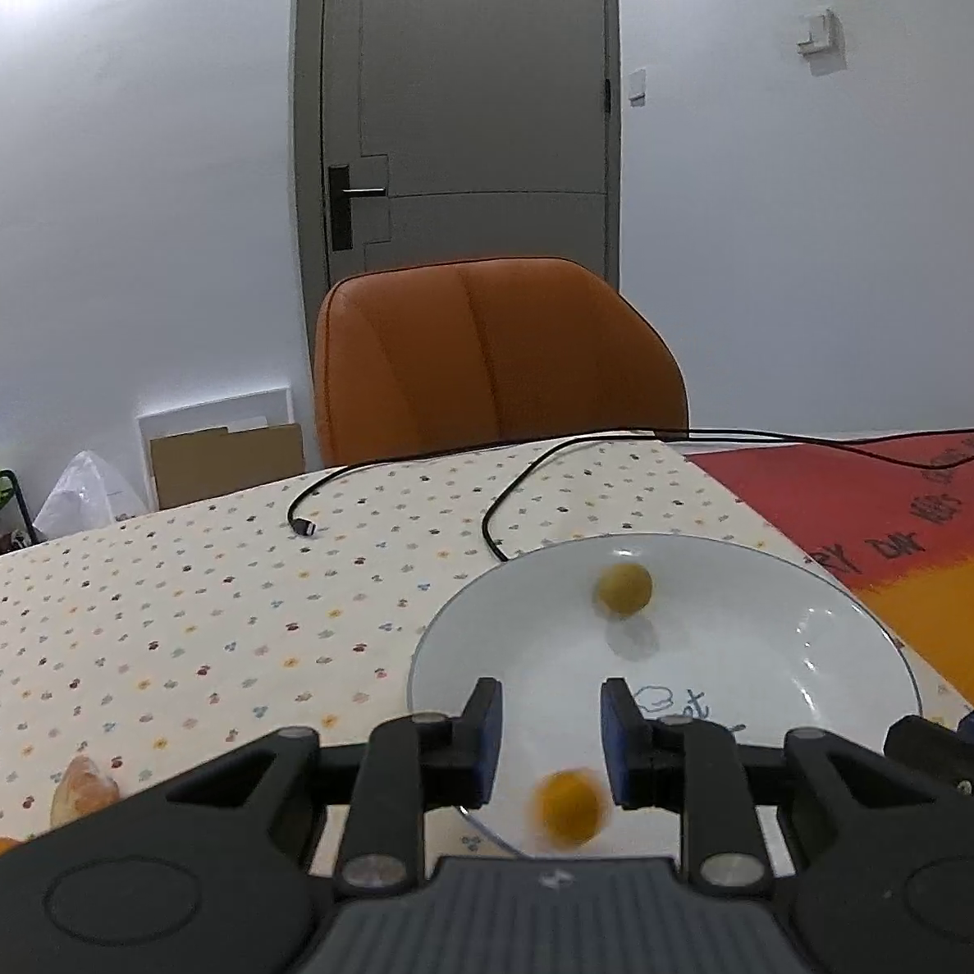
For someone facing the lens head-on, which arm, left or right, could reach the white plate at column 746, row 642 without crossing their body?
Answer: Left
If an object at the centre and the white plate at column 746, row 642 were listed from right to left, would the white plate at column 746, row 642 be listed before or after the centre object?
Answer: Before
